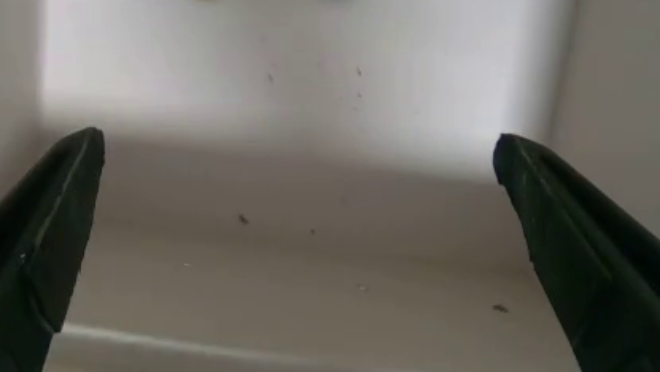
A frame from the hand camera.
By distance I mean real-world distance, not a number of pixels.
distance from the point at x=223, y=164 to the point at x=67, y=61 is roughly five inches
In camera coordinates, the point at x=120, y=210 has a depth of thirteen inches.
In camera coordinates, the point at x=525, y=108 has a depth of thirteen inches.
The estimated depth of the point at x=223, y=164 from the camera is thirteen inches.
